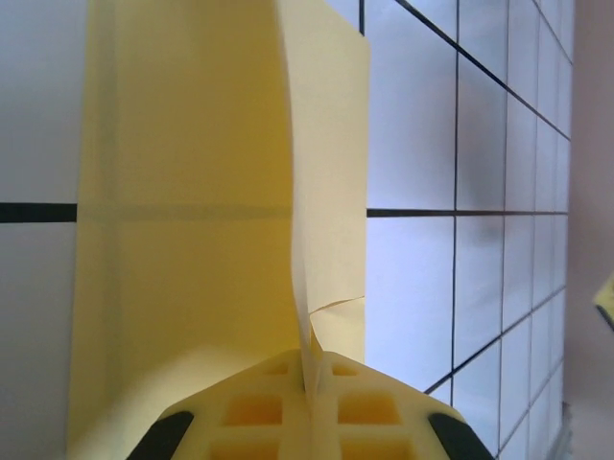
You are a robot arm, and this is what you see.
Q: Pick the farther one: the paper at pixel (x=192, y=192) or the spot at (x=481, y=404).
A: the spot at (x=481, y=404)
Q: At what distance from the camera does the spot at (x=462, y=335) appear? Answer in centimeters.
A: around 24.8cm
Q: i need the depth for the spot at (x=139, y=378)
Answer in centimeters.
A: around 9.3cm
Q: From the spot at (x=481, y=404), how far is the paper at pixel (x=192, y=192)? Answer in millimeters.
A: around 276mm
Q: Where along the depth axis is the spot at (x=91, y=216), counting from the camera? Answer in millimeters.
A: around 84mm
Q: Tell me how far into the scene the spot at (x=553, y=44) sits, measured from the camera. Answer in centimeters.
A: around 42.3cm
